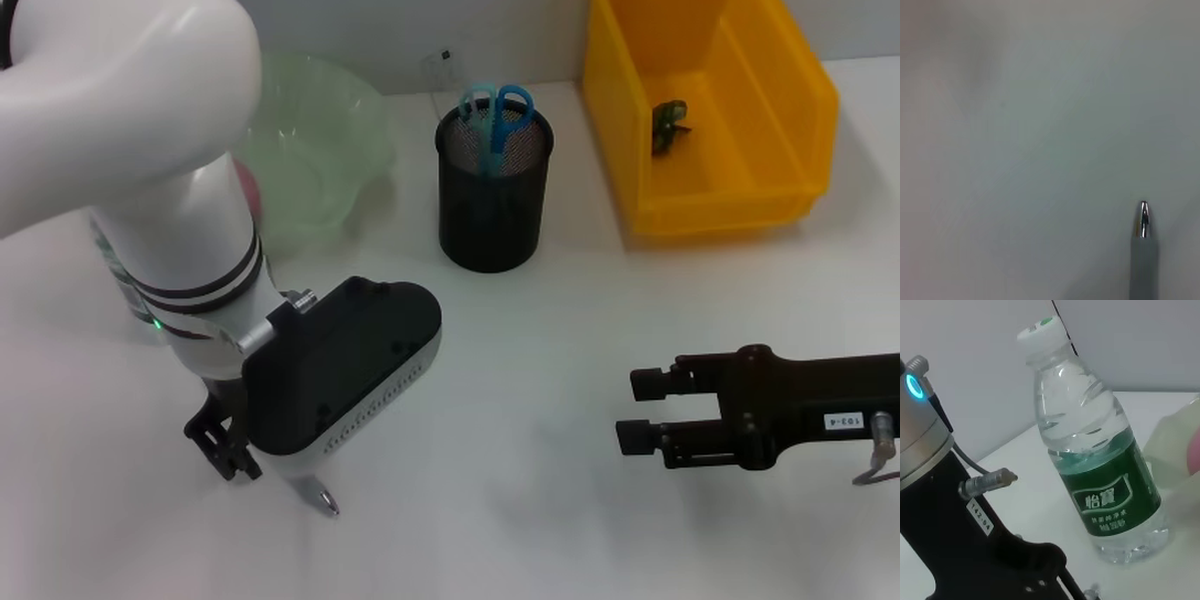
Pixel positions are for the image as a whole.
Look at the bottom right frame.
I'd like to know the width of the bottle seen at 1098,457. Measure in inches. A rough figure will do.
My estimate is 2 inches.

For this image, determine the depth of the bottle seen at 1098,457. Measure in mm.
Estimated at 450 millimeters.

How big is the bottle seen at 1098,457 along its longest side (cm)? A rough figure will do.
18 centimeters or so.

